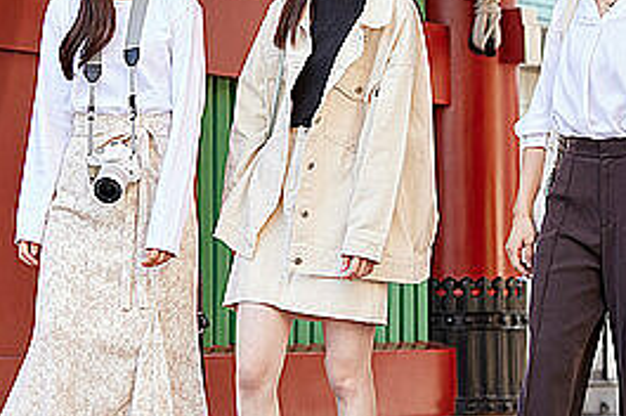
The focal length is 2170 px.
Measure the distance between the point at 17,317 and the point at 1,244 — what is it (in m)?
0.34

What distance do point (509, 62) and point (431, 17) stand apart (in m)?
0.56

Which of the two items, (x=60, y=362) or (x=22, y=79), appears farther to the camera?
(x=22, y=79)

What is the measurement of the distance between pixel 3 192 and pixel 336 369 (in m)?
3.82

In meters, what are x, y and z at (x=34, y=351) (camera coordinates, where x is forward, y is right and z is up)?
(6.06, -0.78, -0.40)

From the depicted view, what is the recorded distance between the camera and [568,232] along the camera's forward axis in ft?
19.7

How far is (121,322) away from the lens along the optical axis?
6.00 m

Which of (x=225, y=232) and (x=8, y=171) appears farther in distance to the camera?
(x=8, y=171)

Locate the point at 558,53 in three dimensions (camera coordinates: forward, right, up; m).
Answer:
(6.14, 0.70, 0.44)

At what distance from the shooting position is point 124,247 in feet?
19.8

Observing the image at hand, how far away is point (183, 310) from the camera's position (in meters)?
6.14

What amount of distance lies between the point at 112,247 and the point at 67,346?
0.30 m

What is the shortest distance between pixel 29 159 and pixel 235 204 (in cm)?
61

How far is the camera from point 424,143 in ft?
19.9

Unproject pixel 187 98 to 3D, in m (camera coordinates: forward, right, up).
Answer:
(6.10, -0.35, 0.31)

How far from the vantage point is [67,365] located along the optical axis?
599 centimetres

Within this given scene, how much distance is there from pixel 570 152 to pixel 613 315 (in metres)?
0.47

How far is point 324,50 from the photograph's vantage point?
6.03 metres

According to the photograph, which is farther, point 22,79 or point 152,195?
point 22,79

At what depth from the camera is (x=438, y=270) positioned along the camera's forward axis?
12570 mm

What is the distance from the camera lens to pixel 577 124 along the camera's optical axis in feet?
19.7
